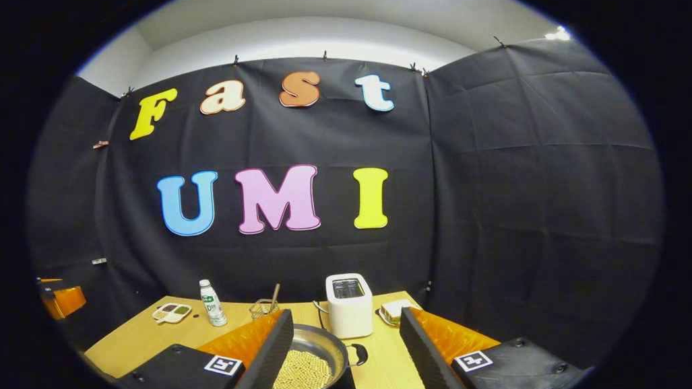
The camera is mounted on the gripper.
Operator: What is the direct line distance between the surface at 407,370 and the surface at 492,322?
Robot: 613 mm.
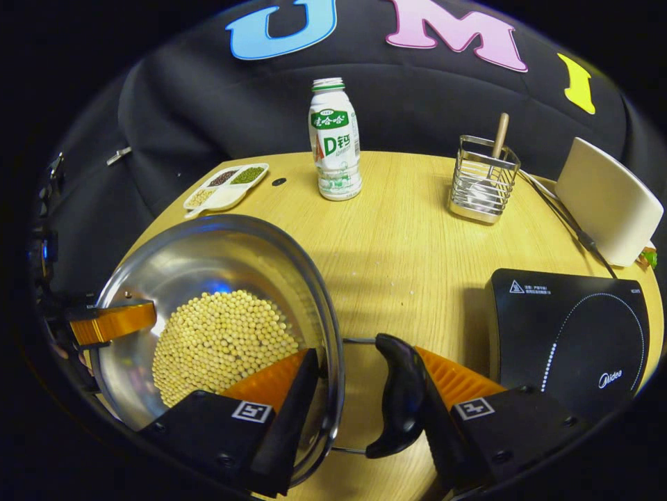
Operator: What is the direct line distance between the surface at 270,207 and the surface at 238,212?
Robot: 60 mm.
